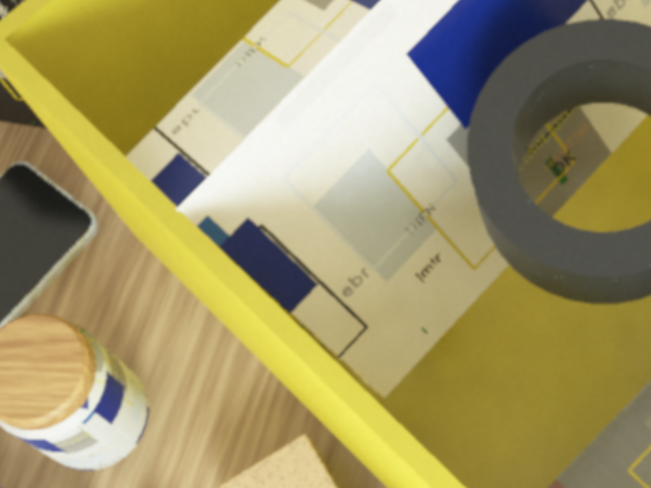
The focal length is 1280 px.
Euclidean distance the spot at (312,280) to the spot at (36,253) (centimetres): 26.0
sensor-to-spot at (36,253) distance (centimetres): 77.4
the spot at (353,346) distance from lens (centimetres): 59.6
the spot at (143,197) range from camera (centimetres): 53.3
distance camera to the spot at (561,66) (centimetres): 53.3
